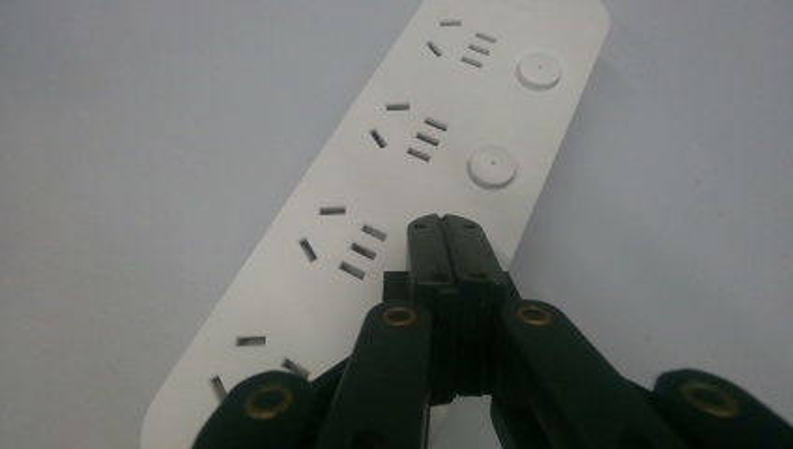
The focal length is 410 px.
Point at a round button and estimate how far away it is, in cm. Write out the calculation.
Location: (490, 161)
Endpoints: (468, 167), (517, 167)
Size in pixels = 517 - 468 = 49 px
Physical size ~ 1.5 cm
Depth = focal length * physical size / size in pixels = 410 * 1.5 / 49 = 12.6 cm
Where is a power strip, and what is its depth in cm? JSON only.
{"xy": [442, 146], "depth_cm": 12.8}
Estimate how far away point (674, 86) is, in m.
0.176
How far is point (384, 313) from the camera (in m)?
0.071
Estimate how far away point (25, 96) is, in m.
0.176
